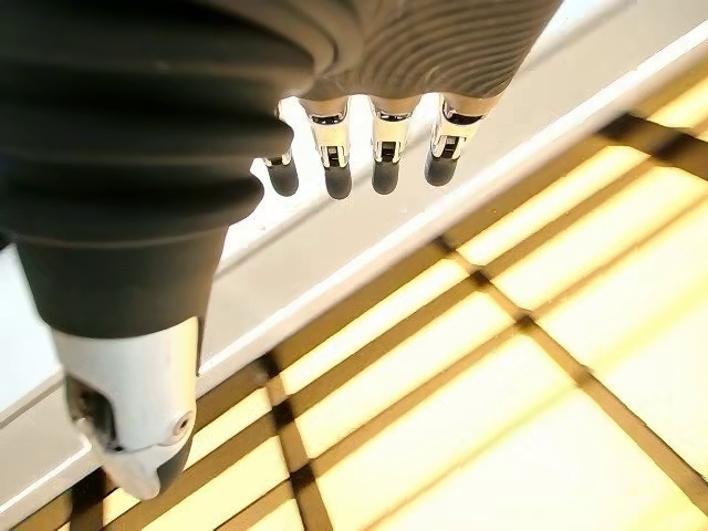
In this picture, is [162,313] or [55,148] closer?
[55,148]

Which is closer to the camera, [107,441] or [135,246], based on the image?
[135,246]

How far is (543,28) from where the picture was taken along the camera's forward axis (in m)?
0.08

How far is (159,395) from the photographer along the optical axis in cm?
12.5

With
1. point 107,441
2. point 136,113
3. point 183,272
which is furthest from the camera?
point 107,441

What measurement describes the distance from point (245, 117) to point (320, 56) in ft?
0.06

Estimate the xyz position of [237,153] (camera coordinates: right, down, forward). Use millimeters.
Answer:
(-21, -27, 73)

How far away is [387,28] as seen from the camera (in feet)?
0.22

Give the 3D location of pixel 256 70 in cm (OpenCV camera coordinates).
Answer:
(-1.5, -3.9, 6.4)

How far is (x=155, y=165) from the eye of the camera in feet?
0.22

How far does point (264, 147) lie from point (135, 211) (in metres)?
0.03

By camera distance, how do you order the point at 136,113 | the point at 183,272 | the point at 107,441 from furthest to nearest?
the point at 107,441
the point at 183,272
the point at 136,113

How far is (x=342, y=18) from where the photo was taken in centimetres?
7.6

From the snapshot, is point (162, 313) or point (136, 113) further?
point (162, 313)

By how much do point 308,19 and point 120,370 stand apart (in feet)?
0.31

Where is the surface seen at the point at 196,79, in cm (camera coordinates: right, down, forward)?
(-2.4, -3.5, 6.1)

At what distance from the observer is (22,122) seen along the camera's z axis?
0.06 m

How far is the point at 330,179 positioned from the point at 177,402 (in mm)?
120

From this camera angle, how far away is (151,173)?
67mm

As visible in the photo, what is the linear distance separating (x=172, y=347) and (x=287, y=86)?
7.3cm

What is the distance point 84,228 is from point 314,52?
2.22 inches

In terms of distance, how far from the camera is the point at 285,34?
6.2 centimetres

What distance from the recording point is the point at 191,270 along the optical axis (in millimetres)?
87
